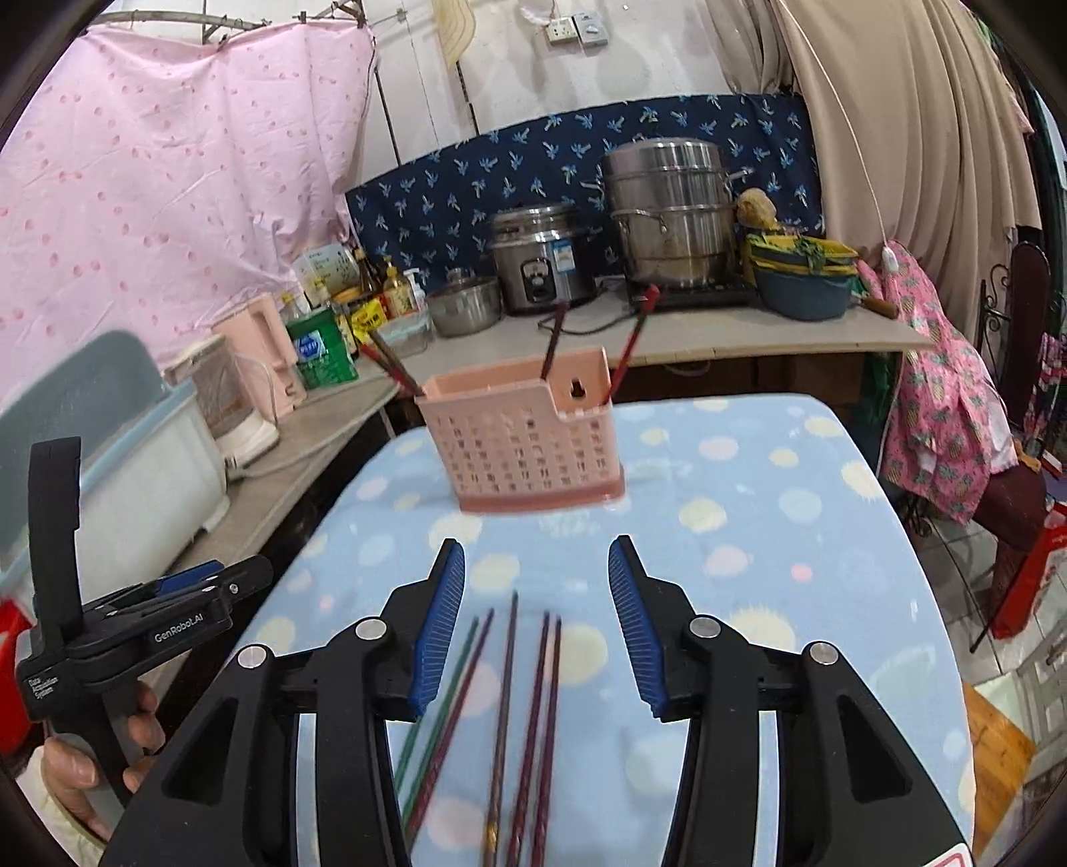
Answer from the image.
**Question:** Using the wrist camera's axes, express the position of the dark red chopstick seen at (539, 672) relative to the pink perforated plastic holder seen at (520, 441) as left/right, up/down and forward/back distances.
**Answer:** right by 1.7 centimetres, down by 17.3 centimetres, back by 11.6 centimetres

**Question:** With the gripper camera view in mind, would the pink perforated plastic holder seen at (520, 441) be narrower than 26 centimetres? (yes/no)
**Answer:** yes

